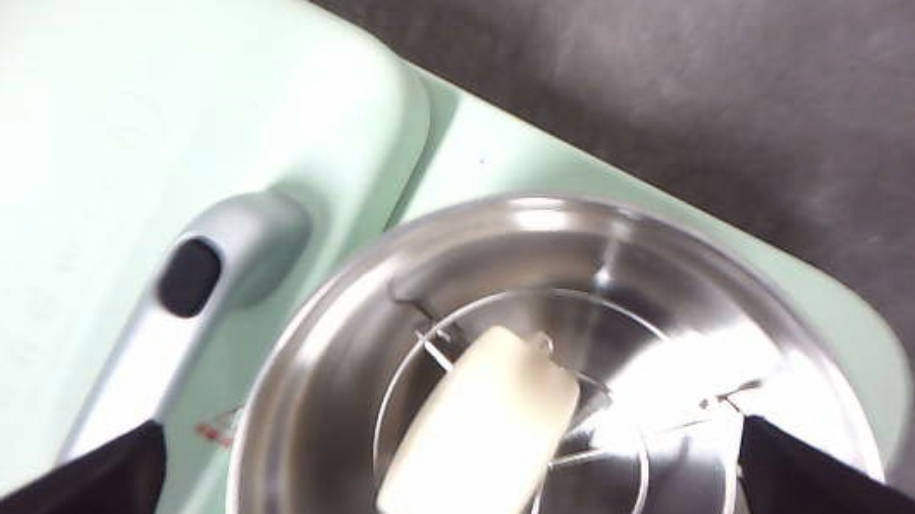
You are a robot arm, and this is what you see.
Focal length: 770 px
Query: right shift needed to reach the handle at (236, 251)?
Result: no
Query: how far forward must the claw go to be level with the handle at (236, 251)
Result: 97 millimetres
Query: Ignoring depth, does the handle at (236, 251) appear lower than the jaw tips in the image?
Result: no
